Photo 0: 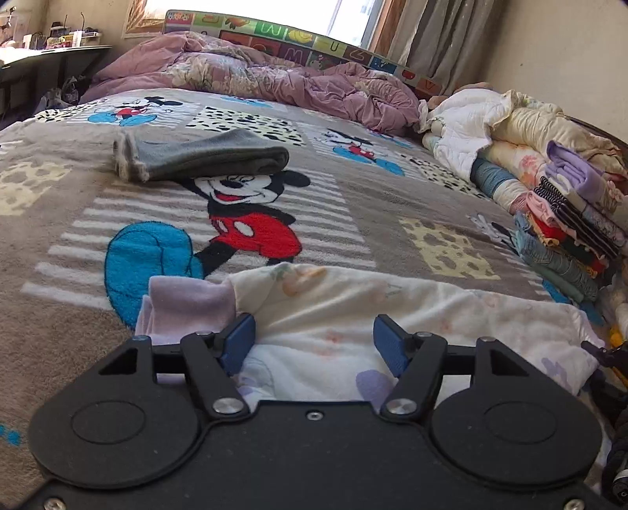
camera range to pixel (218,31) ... 1.162m
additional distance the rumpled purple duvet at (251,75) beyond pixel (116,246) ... 0.914m
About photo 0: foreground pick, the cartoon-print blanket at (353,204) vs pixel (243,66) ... the cartoon-print blanket at (353,204)
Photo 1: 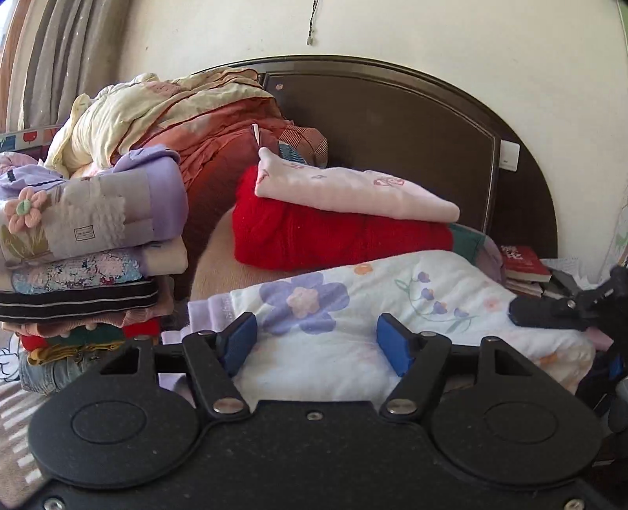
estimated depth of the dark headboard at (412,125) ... 0.721m
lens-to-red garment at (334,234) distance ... 0.213m
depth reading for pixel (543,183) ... 0.669m
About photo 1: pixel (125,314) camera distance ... 0.232m
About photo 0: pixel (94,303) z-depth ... 0.149m
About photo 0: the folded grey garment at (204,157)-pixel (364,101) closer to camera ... the folded grey garment at (204,157)
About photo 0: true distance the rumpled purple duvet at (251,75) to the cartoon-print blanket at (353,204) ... 1.067m
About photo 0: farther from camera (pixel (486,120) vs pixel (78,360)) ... pixel (486,120)
